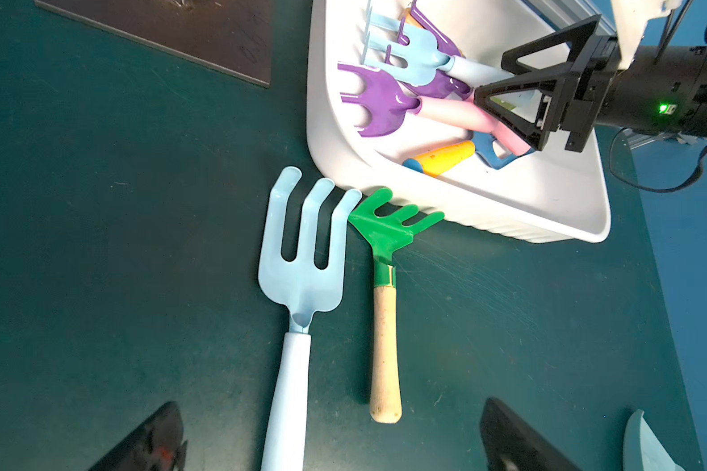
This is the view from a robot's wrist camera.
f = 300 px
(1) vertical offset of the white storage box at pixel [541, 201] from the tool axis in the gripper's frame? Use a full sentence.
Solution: For the arm to point straight at the white storage box at pixel [541, 201], its up/down shift in the gripper frame is 2.0 in down.
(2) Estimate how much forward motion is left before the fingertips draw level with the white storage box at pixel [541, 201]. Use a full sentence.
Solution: The white storage box at pixel [541, 201] lies ahead of the gripper tips, along the gripper axis, by 10.8 in.
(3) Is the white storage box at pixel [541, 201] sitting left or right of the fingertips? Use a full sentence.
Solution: Aligning the TCP with the white storage box at pixel [541, 201] requires a shift to the right.
